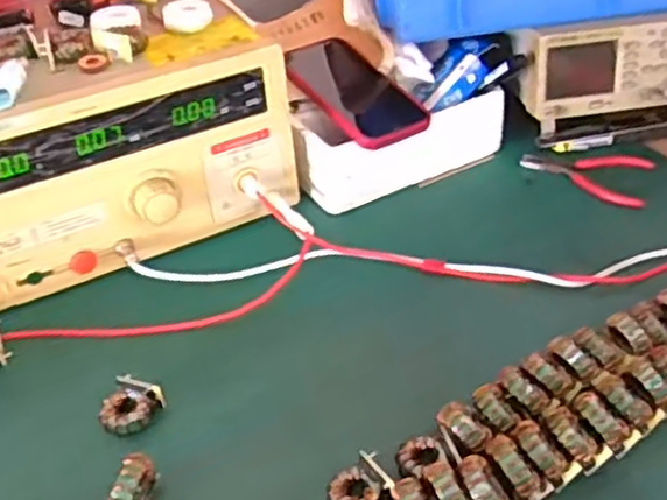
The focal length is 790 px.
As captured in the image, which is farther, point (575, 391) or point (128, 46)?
point (128, 46)

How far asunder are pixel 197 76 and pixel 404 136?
198 millimetres

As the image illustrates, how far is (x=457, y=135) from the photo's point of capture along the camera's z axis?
2.487 feet

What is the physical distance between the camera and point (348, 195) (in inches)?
28.86

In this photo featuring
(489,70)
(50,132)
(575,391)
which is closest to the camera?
(575,391)

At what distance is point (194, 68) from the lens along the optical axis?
637mm

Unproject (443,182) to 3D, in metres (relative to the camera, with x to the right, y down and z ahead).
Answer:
(0.108, -0.067, 0.771)

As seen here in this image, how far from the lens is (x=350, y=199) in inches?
28.97

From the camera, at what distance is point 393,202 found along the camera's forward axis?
29.61 inches

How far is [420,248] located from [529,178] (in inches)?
5.81

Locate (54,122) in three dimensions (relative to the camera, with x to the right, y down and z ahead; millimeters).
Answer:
(-208, -95, 595)

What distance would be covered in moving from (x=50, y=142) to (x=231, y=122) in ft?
0.479

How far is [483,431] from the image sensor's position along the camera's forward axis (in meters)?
0.503

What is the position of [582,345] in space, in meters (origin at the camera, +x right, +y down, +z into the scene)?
(0.173, 0.066, 0.548)

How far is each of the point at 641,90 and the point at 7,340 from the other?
61.0 centimetres

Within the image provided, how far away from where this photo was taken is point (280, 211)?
69.7cm

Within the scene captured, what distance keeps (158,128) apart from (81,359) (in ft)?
0.619

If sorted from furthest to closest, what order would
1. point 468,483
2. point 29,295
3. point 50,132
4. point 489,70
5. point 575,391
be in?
point 489,70 > point 29,295 > point 50,132 > point 575,391 > point 468,483

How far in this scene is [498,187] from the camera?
0.759 metres

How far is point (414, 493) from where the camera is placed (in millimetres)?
458

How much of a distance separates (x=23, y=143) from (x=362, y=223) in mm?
296

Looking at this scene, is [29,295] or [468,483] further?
[29,295]

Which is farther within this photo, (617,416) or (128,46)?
(128,46)
